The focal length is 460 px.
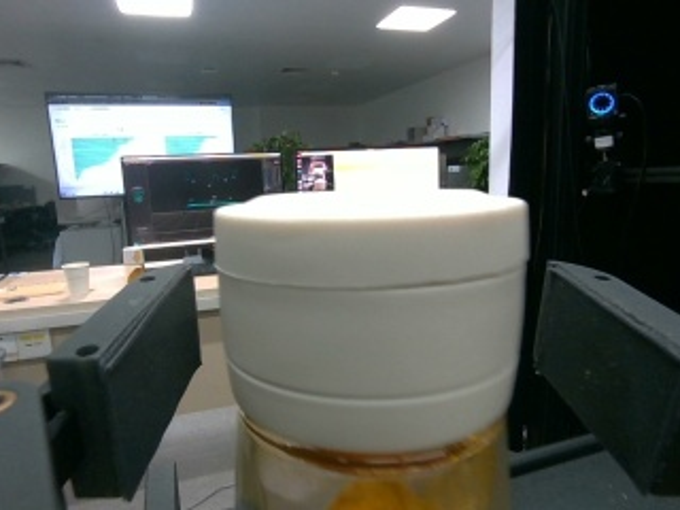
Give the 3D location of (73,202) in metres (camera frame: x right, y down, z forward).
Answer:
(-2.414, -0.470, 4.109)

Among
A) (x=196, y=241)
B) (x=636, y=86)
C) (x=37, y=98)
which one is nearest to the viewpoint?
(x=636, y=86)

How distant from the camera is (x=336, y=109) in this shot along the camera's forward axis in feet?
20.259

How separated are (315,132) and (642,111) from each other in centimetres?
537.1

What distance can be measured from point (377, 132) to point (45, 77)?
385.8 centimetres

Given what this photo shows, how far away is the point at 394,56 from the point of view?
15.539 ft

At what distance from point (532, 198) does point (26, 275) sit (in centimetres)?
165.5

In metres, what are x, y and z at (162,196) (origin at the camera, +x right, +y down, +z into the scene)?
(-0.616, -0.202, 1.588)

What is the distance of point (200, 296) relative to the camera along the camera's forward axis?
126.0cm

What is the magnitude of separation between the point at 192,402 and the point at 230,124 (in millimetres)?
3668

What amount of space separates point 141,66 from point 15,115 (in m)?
1.675

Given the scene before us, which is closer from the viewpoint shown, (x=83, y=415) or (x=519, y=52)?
(x=83, y=415)

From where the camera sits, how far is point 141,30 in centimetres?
396.0

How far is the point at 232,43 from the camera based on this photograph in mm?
4281

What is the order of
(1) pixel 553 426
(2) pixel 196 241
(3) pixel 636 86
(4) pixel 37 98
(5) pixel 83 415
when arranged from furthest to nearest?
(4) pixel 37 98, (2) pixel 196 241, (1) pixel 553 426, (3) pixel 636 86, (5) pixel 83 415

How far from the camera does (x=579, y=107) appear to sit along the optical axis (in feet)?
3.535

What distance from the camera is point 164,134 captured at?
421.3 cm

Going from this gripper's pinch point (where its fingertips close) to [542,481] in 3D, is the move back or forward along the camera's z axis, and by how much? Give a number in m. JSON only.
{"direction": "forward", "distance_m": 0.082}

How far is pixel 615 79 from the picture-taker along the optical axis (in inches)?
41.43

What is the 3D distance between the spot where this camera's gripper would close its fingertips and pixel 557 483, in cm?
14.7

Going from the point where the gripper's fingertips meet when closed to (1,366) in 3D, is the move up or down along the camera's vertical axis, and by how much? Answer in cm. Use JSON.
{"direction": "down", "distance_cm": 27.9}

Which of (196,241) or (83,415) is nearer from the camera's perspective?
(83,415)

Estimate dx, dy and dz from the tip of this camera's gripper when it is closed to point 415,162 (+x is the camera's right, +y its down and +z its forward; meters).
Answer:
(0.275, -0.355, 1.632)

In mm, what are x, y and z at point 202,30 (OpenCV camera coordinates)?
(-1198, -1956, 3994)

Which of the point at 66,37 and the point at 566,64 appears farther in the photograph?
the point at 66,37

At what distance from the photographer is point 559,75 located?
1069 millimetres

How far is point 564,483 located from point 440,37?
4661mm
